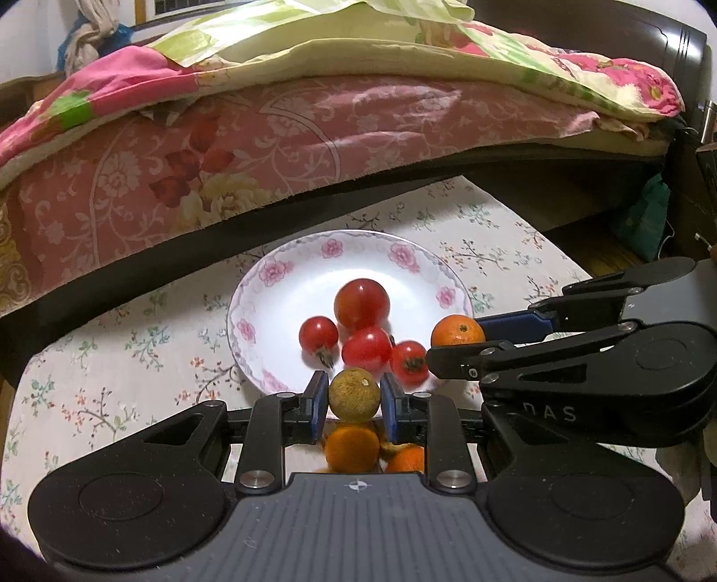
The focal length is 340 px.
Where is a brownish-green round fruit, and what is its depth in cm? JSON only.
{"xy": [353, 393], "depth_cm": 14.4}
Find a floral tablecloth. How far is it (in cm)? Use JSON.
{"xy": [112, 358], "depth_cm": 23.8}
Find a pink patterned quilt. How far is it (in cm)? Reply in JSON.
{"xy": [269, 134], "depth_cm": 27.0}
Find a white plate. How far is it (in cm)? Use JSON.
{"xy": [278, 287], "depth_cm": 28.3}
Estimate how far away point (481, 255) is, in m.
0.340
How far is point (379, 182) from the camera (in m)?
0.342
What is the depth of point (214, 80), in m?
0.211
